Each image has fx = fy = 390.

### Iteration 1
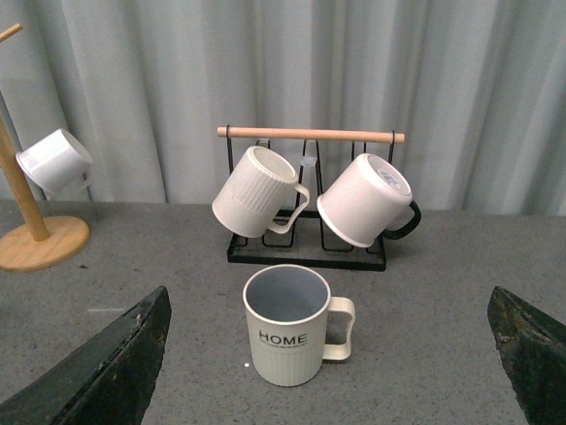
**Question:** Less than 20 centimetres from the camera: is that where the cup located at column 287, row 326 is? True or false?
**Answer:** False.

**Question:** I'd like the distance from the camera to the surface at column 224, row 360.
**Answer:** 42.1 centimetres.


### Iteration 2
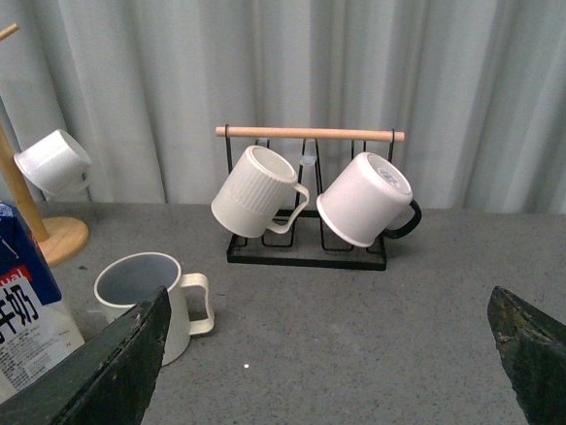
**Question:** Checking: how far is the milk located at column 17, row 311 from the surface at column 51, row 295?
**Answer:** 2.6 centimetres.

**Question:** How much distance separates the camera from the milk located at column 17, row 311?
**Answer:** 31.5 centimetres.

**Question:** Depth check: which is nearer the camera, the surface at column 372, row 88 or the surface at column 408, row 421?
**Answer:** The surface at column 408, row 421.

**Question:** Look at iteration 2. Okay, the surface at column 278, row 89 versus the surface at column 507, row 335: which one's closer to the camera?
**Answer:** The surface at column 507, row 335.

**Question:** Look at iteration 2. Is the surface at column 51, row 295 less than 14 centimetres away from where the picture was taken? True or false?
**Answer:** False.

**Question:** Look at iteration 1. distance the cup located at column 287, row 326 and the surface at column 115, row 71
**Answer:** 47.1 centimetres.

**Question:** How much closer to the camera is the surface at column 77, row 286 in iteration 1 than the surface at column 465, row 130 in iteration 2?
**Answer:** 8.4 centimetres.

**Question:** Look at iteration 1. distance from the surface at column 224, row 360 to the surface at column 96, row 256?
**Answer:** 28.4 centimetres.

